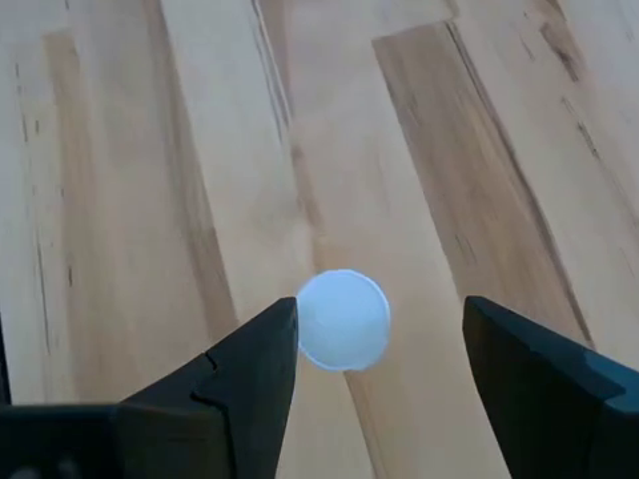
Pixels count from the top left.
Prompt: Of the point at [362, 228] and the point at [268, 450], which sits deeper in the scene?
Response: It's the point at [362, 228].

Prompt: What's the camera depth reading for the point at [332, 256], in cm?
Response: Maybe 17.6 centimeters.

Prompt: distance from camera to the point at [44, 193], in cm?
Response: Looks like 19.4 centimeters.

Prompt: How far apart, point to point, are the point at [475, 218] and the point at [44, 193], in cm?
Response: That's roughly 18.5 centimeters.

Prompt: Say the depth of the point at [517, 93]. Measure in cm.
Response: 18.2 centimeters from the camera.

Prompt: Range to the point at [309, 68], in cm?
Response: It's about 19.4 centimeters away.

